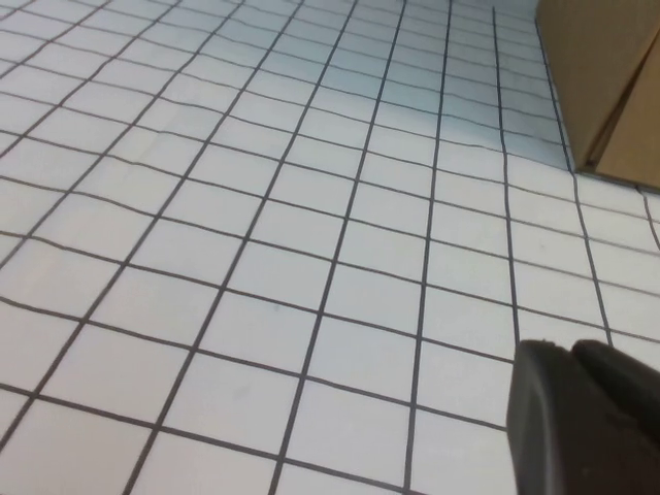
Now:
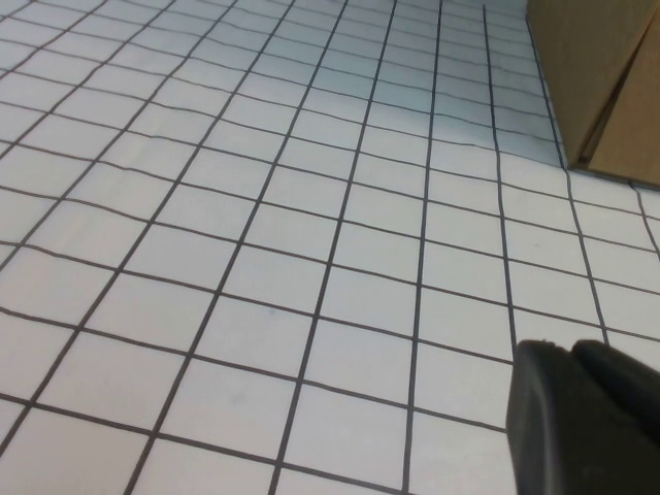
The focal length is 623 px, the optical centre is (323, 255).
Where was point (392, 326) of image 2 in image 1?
[396, 324]
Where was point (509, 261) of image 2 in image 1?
[515, 262]
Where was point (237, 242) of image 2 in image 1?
[243, 238]
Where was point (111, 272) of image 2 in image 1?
[117, 266]
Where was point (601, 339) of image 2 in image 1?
[604, 340]
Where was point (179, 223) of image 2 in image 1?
[186, 218]
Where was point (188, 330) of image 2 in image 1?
[192, 325]
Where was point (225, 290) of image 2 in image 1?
[230, 285]
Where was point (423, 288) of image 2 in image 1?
[428, 287]
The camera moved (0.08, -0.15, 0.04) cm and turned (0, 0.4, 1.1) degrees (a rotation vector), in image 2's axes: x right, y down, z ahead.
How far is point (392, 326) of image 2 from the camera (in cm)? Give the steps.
In image 1: (396, 324)
Lens distortion: small
Corrected for the turn = (396, 324) rotated by (0, -0.4, -1.1) degrees = (393, 323)
Shift in y = 323 − 326 = -3 px, too small to triangulate
Estimated depth ≈ 30.8 cm
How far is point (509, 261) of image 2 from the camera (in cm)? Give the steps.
In image 1: (515, 262)
Lens distortion: small
Corrected for the turn = (515, 262) rotated by (0, -0.4, -1.1) degrees = (510, 258)
Shift in y = 258 − 261 = -3 px, too small to triangulate
Estimated depth ≈ 36.5 cm
